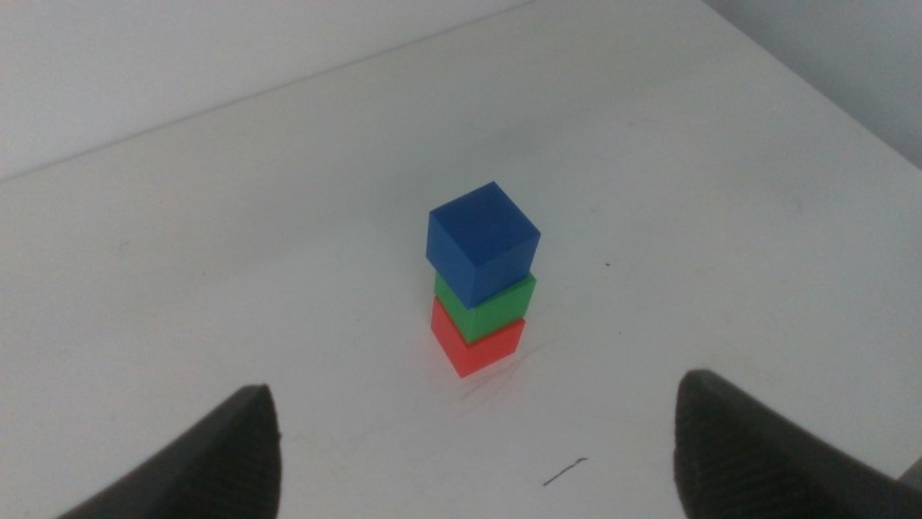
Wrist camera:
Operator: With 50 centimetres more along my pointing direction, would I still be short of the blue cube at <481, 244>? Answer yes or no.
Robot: no
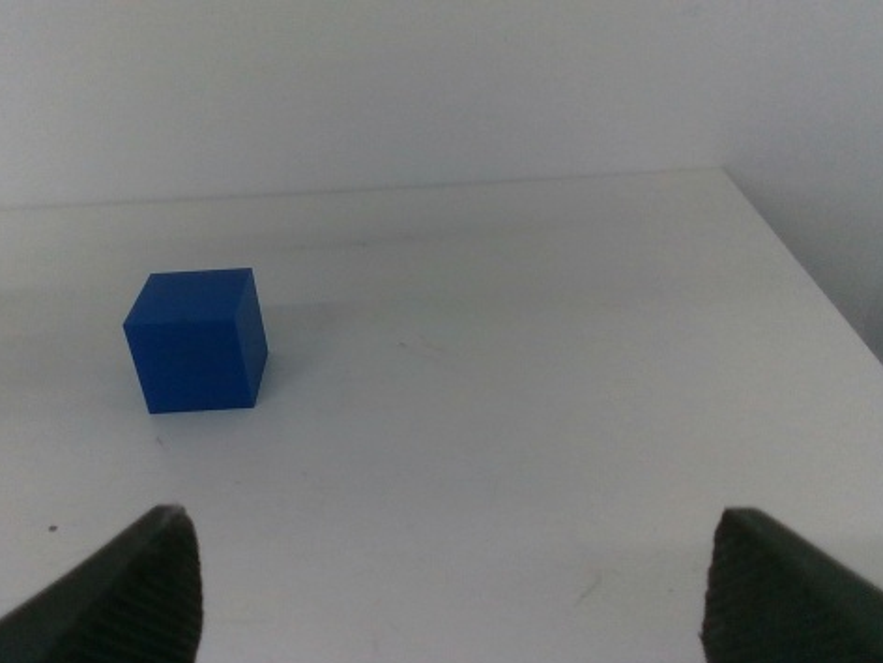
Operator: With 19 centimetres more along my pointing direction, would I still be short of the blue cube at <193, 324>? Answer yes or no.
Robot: yes
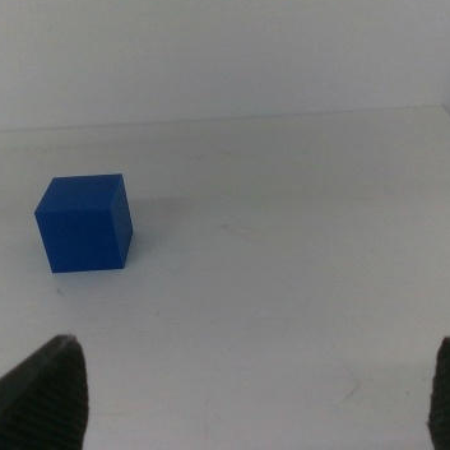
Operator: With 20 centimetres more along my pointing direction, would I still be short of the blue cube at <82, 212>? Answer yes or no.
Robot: yes
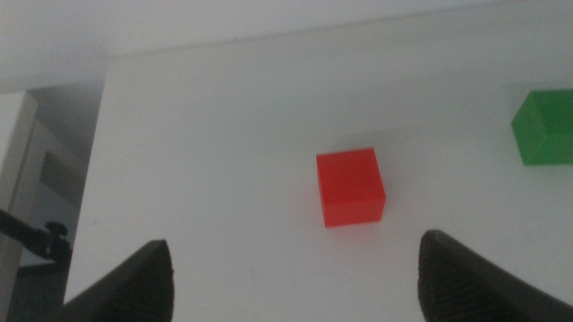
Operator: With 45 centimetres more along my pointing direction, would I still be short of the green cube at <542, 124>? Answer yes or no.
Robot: no
